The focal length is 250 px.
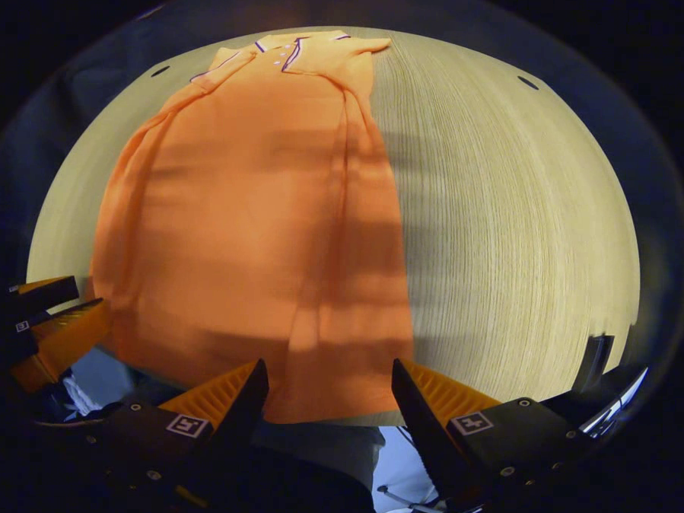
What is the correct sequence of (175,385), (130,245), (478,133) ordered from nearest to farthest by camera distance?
(175,385) < (130,245) < (478,133)

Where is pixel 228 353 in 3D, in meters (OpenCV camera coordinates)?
(-0.080, 0.079, 0.149)

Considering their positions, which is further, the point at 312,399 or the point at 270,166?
the point at 270,166

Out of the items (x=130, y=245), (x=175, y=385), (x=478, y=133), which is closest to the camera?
(x=175, y=385)

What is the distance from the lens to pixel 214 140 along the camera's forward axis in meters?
0.191

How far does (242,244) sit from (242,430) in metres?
0.137

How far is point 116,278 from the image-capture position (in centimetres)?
15.2

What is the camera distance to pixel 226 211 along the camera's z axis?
17.1 centimetres

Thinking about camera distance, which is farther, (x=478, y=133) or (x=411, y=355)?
(x=478, y=133)

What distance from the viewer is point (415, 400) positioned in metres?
0.095

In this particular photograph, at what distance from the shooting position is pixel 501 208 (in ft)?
0.592

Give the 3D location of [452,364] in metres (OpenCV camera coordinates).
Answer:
(0.084, 0.090, 0.153)

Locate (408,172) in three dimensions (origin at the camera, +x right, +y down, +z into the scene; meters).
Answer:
(0.057, -0.079, 0.188)

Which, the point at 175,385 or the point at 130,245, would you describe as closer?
the point at 175,385

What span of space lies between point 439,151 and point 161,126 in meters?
0.307

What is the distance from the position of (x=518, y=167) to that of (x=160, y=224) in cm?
35.5

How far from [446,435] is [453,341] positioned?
0.339ft

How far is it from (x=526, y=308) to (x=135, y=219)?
1.197ft

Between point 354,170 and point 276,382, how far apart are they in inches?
7.33

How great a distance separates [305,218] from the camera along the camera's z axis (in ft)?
0.559

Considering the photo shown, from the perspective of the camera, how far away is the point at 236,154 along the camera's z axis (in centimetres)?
18.5

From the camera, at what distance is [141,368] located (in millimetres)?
140

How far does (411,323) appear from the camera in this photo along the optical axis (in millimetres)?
160
